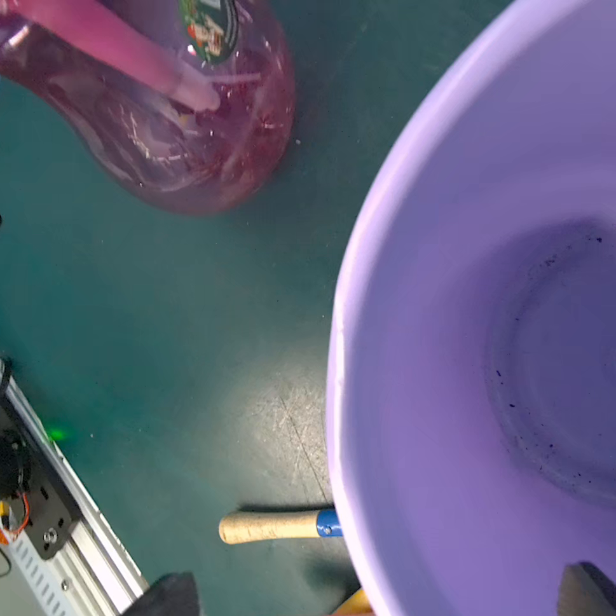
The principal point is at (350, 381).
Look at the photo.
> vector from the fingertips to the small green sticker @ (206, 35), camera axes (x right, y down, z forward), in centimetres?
(-8.1, -20.3, 12.0)
